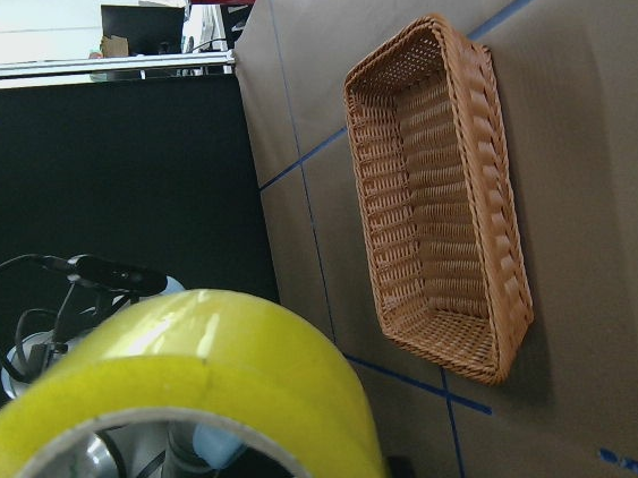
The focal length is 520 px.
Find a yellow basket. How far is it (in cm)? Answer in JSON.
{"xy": [450, 284], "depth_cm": 60.5}
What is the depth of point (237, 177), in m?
1.44
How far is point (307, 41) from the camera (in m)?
0.94
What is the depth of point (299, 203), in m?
1.14
